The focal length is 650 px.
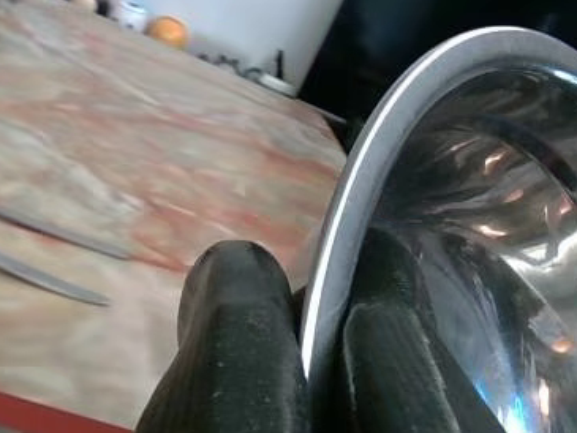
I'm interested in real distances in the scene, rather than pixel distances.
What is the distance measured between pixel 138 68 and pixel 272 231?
0.405 m

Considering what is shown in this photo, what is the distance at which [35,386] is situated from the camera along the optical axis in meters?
0.271

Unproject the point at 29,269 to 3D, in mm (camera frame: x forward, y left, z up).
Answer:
(342, 142, -29)

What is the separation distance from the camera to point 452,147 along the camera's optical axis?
13.8 cm

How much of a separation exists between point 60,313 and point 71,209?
4.65 inches

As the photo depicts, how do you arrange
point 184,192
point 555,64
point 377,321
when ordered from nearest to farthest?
point 377,321
point 555,64
point 184,192

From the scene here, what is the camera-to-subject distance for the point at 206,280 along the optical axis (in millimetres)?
82

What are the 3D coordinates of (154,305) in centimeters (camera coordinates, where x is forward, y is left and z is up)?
(36.7, 7.8, -5.2)

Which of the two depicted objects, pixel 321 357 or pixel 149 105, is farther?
pixel 149 105

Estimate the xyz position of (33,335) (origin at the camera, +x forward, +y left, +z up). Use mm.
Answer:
(299, 123, -58)

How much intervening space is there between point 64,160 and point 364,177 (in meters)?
0.443

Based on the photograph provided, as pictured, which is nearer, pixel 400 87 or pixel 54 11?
pixel 400 87

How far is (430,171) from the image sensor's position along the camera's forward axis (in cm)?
14.0

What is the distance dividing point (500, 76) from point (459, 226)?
48 millimetres

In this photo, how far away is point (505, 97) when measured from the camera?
129 mm

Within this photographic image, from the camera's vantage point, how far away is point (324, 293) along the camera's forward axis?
0.074 metres

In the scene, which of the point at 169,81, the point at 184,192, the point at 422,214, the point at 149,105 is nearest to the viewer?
the point at 422,214

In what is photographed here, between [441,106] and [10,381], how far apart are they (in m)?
0.231

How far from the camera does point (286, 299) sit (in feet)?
0.252

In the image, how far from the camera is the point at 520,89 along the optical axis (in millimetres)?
129

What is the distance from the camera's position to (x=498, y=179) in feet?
0.505

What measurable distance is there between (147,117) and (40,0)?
1.321 ft

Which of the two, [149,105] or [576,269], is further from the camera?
[149,105]
